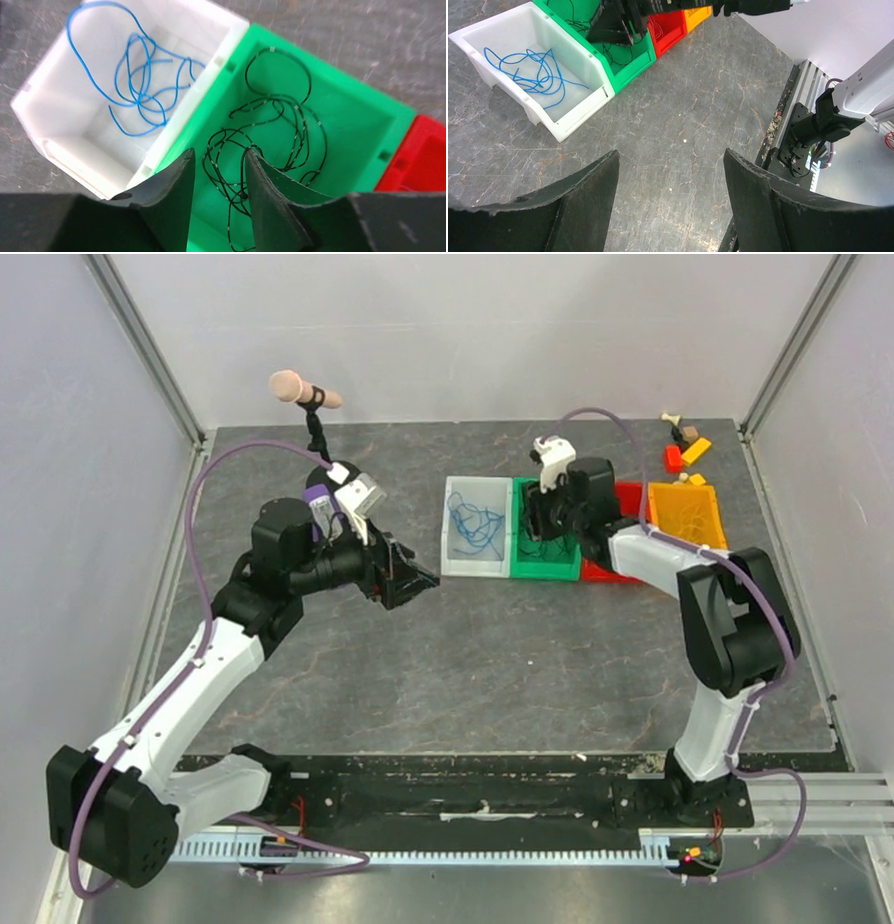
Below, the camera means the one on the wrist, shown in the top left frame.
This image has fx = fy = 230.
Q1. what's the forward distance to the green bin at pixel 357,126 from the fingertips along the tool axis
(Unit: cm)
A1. 2.7cm.

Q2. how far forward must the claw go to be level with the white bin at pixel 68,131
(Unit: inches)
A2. 2.1in.

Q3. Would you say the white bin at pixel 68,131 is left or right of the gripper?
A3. Left.

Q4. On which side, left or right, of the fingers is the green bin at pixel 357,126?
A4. Right.

